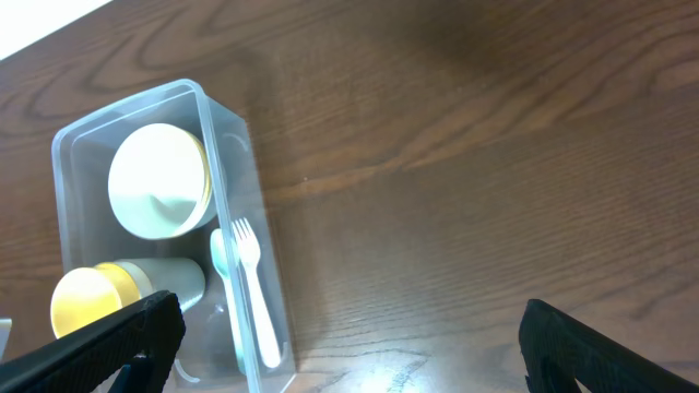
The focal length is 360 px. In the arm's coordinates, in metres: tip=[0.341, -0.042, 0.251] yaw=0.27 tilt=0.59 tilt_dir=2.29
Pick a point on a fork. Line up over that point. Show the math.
Fork: at (246, 239)
Going straight down, the gripper lands at: (422, 256)
Gap right in the image ~ -0.187 m
Gap up in the image ~ 0.014 m
Image right, in the arm's axes = (cos(yaw), sin(yaw)) = (cos(0.27), sin(0.27)) = (0.964, 0.267)
Image up, in the arm's axes = (-sin(yaw), cos(yaw)) = (-0.267, 0.964)
Move = gap right * image right + gap up * image up = -0.187 * (0.964, 0.267) + 0.014 * (-0.267, 0.964) = (-0.184, -0.036) m
Goal = tip + move = (0.341, -0.042) + (-0.184, -0.036) = (0.157, -0.078) m
Length of the move = sqrt((-0.184)**2 + (-0.036)**2) = 0.187 m
Lined up before the move (within 0.02 m)? 0.187 >= 0.02, so no
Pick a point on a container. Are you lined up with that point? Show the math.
Container: at (176, 104)
Going straight down, the gripper lands at: (422, 256)
Gap right in the image ~ -0.217 m
Gap up in the image ~ 0.142 m
Image right, in the arm's axes = (cos(yaw), sin(yaw)) = (cos(0.27), sin(0.27)) = (0.964, 0.267)
Image up, in the arm's axes = (-sin(yaw), cos(yaw)) = (-0.267, 0.964)
Move = gap right * image right + gap up * image up = -0.217 * (0.964, 0.267) + 0.142 * (-0.267, 0.964) = (-0.247, 0.079) m
Goal = tip + move = (0.341, -0.042) + (-0.247, 0.079) = (0.094, 0.037) m
Length of the move = sqrt((-0.247)**2 + 0.079**2) = 0.259 m
Lined up (within 0.02 m)? 0.259 >= 0.02, so no
